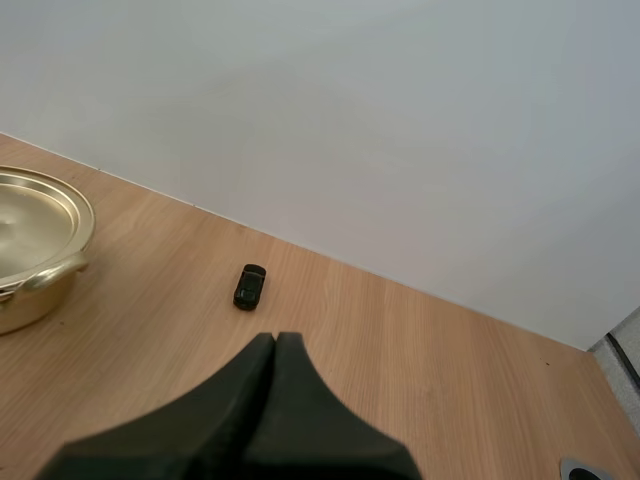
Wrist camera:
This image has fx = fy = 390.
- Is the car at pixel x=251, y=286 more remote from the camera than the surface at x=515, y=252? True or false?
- false
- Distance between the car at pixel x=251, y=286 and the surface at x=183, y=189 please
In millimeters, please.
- 188 mm
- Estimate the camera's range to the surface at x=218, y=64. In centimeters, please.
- 42.0 cm
